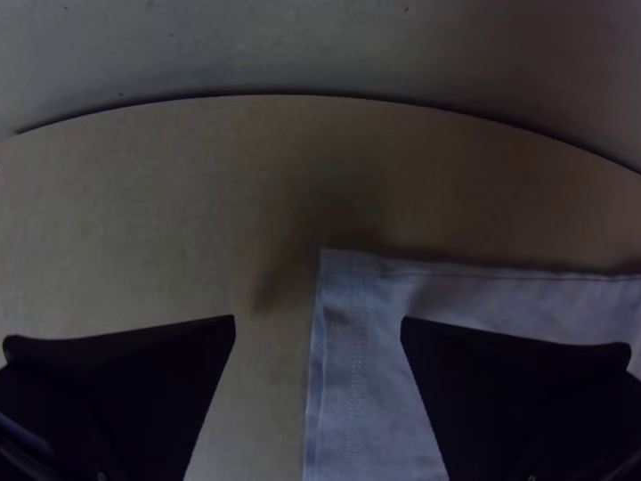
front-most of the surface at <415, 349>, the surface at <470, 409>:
surface at <470, 409>
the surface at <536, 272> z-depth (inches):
5.4
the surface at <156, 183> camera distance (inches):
5.5
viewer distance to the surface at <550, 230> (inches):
5.7
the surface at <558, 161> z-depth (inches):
6.1
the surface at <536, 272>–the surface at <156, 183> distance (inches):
8.1
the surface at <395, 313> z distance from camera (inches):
5.1
